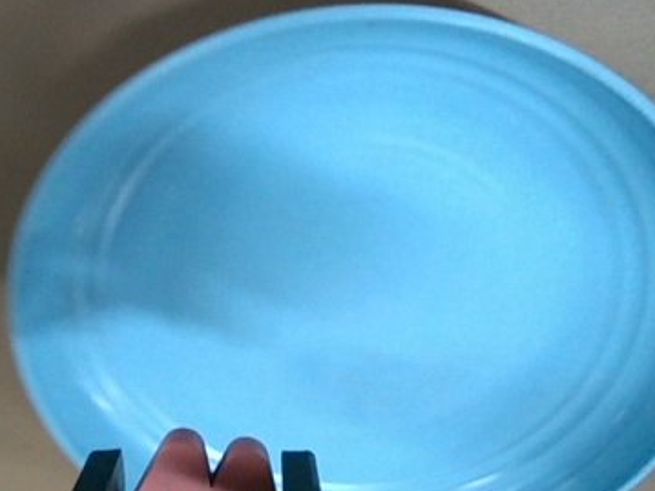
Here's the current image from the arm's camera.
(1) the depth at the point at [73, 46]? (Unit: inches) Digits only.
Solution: 7.0
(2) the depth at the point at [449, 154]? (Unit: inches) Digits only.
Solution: 7.6
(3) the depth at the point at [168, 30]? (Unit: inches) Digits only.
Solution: 7.0
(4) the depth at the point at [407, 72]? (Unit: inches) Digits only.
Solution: 7.0
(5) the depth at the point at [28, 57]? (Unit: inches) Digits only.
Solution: 7.1
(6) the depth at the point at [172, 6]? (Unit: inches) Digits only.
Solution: 6.9
